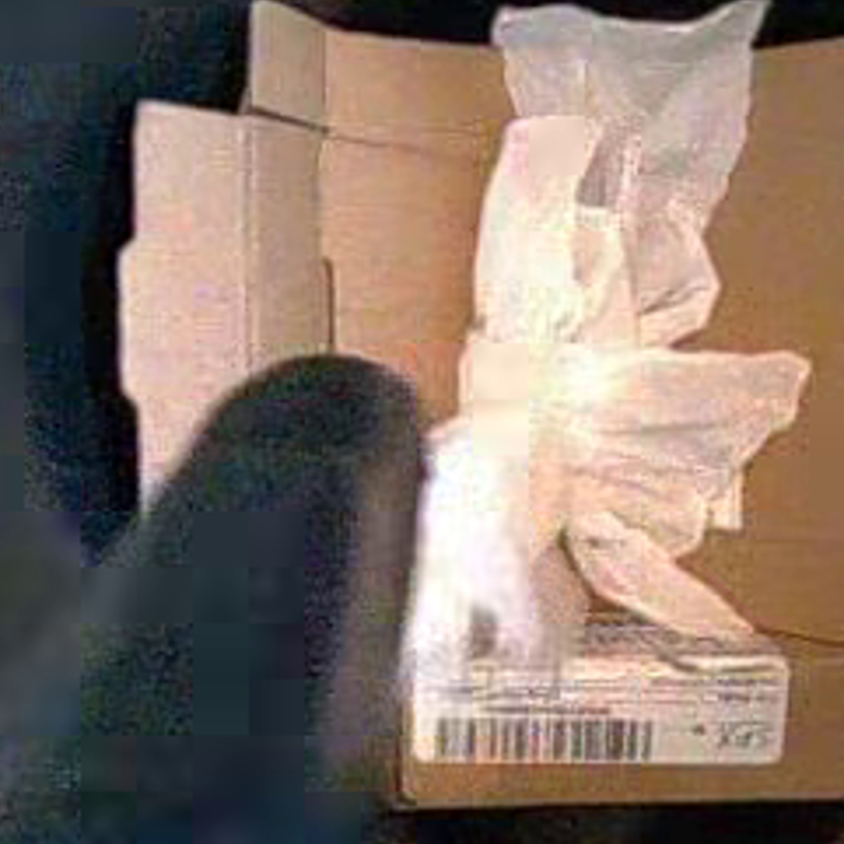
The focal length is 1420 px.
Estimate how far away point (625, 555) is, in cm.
34.3
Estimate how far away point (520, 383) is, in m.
0.339
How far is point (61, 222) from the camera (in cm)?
31.0
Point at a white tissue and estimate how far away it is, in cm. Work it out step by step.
Location: (597, 443)
Opposite edges: (594, 591), (671, 26)
Apparent span = sqrt((671 - 594)**2 + (591 - 26)**2) = 570 px
Actual span ~ 13.5 cm
Depth = focal length * actual span / apparent span = 1420 * 13.5 / 570 = 33.6 cm
